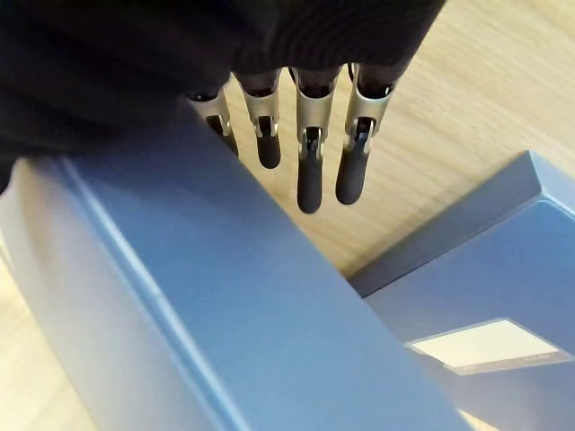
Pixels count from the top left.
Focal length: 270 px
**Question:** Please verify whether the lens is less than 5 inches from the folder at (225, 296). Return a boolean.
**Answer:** True

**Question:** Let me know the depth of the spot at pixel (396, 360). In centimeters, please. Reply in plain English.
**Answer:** Along the camera's viewing axis, the spot at pixel (396, 360) is 8.3 centimeters out.

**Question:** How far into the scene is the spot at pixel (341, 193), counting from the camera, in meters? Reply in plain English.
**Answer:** The spot at pixel (341, 193) sits 0.149 meters from the camera.

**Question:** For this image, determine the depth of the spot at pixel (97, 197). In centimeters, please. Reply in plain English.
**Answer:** The spot at pixel (97, 197) has a depth from the camera of 6.9 centimeters.

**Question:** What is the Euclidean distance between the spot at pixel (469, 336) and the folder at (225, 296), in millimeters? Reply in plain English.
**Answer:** The distance from the spot at pixel (469, 336) to the folder at (225, 296) is 209 millimeters.

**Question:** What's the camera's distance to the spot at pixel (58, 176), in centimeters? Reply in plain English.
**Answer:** Measured from the camera, the spot at pixel (58, 176) is 7.5 centimeters away.

